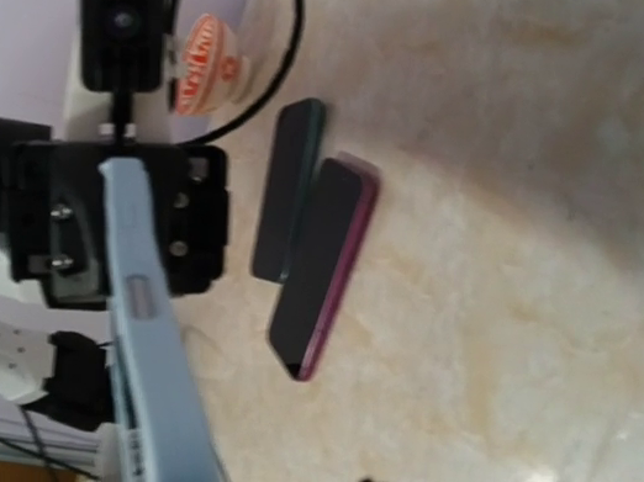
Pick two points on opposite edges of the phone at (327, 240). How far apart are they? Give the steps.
Actual span ~ 15.0 cm
Edges: (283, 364), (356, 160)
Apparent span = sqrt((356 - 283)**2 + (364 - 160)**2) = 217 px
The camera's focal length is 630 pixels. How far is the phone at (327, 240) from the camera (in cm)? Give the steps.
Depth = focal length * actual span / apparent span = 630 * 15.0 / 217 = 43.5 cm
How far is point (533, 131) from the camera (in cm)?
27.8
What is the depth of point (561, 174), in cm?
25.7
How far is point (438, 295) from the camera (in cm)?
31.3
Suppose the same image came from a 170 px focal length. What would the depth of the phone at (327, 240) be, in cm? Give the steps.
Depth = focal length * actual span / apparent span = 170 * 15.0 / 217 = 11.8 cm
